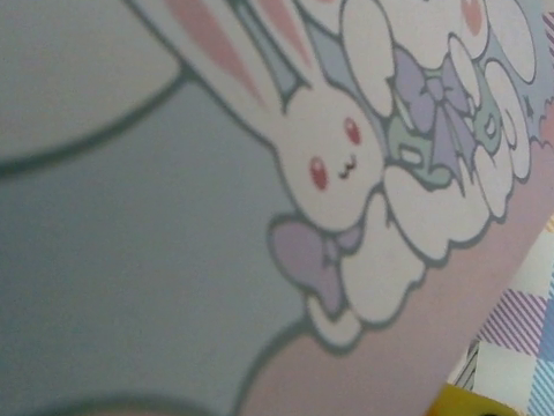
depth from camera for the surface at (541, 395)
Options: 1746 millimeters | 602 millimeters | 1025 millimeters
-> 602 millimeters
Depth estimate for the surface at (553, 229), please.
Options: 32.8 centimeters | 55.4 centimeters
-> 55.4 centimeters
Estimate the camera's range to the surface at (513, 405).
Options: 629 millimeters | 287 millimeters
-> 629 millimeters
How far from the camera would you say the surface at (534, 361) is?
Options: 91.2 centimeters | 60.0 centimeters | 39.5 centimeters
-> 60.0 centimeters
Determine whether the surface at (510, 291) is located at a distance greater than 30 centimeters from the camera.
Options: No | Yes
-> Yes
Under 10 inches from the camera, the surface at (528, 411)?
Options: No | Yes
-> No
